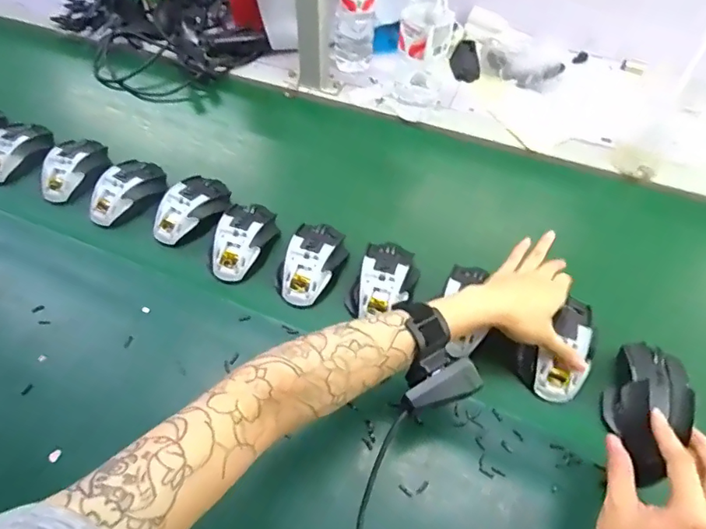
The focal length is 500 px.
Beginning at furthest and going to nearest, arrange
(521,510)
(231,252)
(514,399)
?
1. (231,252)
2. (514,399)
3. (521,510)

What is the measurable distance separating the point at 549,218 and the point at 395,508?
2.009ft

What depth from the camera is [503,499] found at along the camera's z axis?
47.0 cm

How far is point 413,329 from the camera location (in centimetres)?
43.6

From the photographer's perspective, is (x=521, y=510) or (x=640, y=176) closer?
(x=521, y=510)

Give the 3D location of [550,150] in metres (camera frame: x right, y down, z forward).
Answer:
(0.285, -0.166, 0.756)

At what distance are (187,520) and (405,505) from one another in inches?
9.09

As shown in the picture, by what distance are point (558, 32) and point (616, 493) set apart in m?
0.772

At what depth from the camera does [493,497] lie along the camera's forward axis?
1.542ft

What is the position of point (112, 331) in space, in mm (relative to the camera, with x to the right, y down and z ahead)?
(-274, 76, 551)

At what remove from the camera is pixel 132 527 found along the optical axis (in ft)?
0.849

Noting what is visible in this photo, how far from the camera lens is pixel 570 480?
48.7cm

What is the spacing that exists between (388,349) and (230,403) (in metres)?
0.139

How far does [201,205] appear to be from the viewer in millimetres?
635

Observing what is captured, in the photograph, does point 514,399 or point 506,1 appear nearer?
point 514,399

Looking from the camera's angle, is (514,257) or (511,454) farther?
(514,257)

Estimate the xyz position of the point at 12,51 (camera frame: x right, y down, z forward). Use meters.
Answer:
(-0.781, -0.488, 1.090)

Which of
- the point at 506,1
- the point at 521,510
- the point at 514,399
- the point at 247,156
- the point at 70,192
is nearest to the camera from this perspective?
the point at 521,510

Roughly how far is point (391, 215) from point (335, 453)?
1.707 feet

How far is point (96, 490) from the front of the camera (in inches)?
10.24

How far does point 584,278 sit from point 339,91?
51.8 centimetres

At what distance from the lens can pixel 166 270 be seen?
613 millimetres

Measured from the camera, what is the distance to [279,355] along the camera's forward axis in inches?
15.43
